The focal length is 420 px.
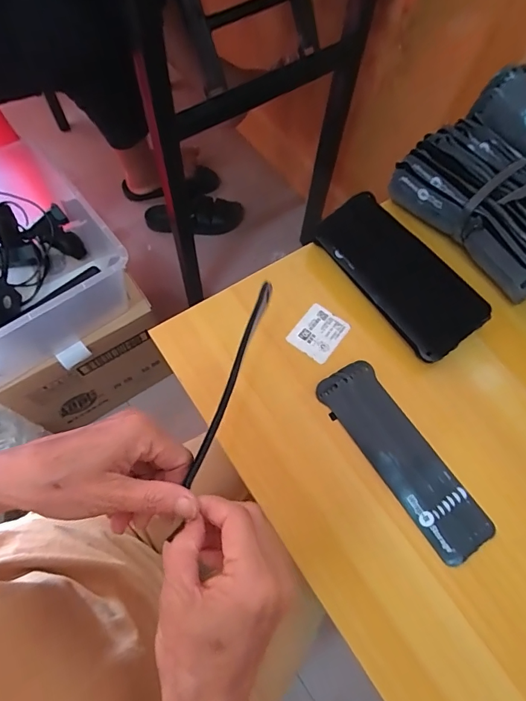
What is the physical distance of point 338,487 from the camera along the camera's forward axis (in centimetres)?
39.8

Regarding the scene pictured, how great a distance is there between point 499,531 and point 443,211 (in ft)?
1.094

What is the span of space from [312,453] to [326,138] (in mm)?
644

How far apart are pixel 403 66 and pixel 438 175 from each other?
0.416m

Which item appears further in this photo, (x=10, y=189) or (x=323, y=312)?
(x=10, y=189)

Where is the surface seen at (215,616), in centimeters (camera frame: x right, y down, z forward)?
(-2.4, 13.3, 20.8)

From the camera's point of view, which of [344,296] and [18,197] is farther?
[18,197]

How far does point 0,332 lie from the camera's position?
0.521 metres

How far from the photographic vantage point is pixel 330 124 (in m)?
0.773

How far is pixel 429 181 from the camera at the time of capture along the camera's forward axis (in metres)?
0.465

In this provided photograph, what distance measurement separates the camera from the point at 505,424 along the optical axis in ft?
1.402

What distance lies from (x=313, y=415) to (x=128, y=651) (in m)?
0.244

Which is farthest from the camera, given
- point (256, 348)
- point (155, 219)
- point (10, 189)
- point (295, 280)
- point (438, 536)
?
point (155, 219)

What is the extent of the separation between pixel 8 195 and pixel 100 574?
624 mm

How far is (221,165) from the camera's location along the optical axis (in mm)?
1232

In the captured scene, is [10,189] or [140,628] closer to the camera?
[140,628]

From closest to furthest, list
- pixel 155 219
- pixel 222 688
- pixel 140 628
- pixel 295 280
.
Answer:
pixel 222 688 < pixel 140 628 < pixel 295 280 < pixel 155 219

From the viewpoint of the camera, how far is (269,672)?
15.97 inches

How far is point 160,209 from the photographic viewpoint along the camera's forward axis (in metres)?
1.103

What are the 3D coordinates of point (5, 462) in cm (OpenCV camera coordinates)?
(-14.8, 6.4, 24.0)

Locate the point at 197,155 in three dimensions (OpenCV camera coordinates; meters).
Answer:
(-0.190, -0.564, 1.209)

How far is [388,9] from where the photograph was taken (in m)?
0.673

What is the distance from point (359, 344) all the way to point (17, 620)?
1.185 ft
